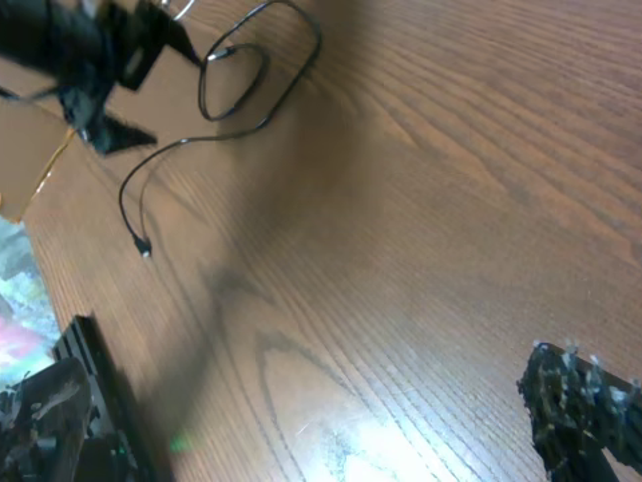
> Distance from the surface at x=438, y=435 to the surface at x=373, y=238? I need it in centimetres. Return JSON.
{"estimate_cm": 15.0}
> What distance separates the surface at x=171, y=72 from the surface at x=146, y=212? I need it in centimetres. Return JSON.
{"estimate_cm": 21.9}
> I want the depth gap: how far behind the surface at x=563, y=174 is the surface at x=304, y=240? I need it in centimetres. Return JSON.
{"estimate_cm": 9.8}
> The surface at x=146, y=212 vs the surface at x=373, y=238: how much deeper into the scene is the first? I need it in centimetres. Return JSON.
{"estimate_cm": 18.5}
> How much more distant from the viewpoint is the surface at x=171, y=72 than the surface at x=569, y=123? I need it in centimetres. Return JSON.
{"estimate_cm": 30.9}
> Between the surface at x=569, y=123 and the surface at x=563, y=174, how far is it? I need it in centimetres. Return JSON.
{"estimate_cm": 3.8}
